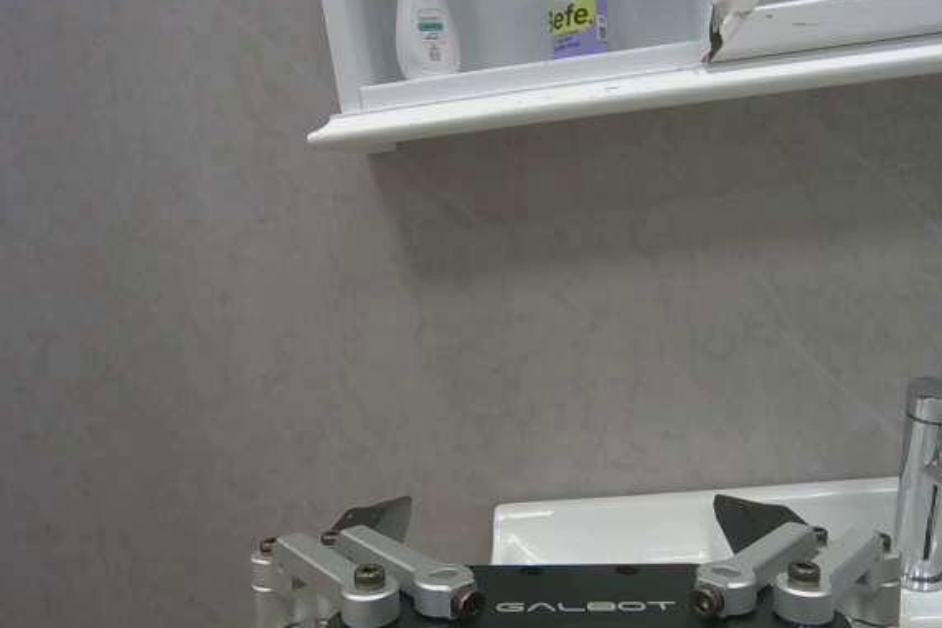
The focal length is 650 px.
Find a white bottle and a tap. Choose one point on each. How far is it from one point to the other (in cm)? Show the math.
White bottle: at (426, 38), depth ≈ 49.6 cm
Tap: at (932, 478), depth ≈ 53.1 cm
Gap in the image plane ≈ 53.9 cm
Depth gap = 53.1 − 49.6 = 3.5 cm
Total distance = √(gap in the image plane² + depth gap²) = √(53.9² + 3.5²) = 54.0 cm
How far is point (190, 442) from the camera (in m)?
0.70
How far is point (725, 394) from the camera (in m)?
0.63
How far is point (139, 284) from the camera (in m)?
0.66
